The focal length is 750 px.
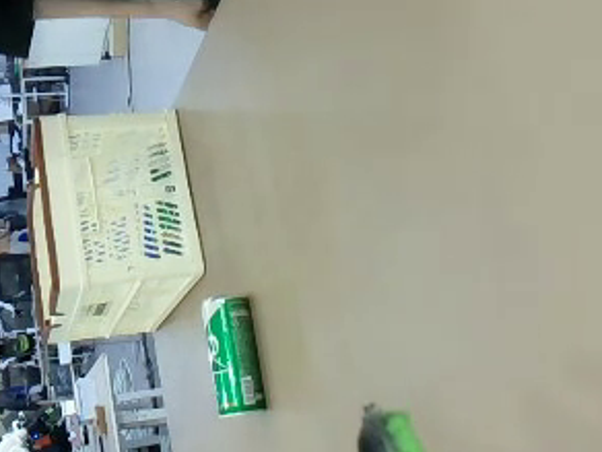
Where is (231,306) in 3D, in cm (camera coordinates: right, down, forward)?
(-7.2, 8.4, 77.9)

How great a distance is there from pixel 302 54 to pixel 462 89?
239 millimetres

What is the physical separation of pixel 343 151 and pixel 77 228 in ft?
1.426

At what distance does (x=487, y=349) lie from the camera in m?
0.416

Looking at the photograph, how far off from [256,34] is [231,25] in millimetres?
79

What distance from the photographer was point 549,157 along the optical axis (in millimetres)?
365

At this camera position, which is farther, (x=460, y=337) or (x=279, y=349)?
(x=279, y=349)

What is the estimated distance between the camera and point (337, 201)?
0.590 meters

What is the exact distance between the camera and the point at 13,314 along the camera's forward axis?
4.399 meters

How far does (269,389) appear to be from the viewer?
74.4cm

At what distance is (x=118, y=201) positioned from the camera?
909 mm

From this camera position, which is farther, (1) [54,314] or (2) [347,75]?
(1) [54,314]

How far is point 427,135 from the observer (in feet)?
1.535

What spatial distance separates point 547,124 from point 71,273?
0.642 metres

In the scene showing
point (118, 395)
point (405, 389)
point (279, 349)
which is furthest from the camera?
point (118, 395)

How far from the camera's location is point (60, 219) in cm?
88.1

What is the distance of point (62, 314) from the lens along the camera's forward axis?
36.01 inches

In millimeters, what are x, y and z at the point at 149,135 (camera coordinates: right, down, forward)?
(-197, -120, 961)

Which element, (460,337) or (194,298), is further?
(194,298)

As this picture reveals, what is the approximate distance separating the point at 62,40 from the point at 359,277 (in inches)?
109.53

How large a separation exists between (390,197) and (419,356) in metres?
0.109

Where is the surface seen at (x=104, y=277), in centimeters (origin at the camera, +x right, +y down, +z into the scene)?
(-23.3, 6.1, 86.5)

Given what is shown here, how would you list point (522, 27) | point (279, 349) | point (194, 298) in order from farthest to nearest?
point (194, 298) → point (279, 349) → point (522, 27)
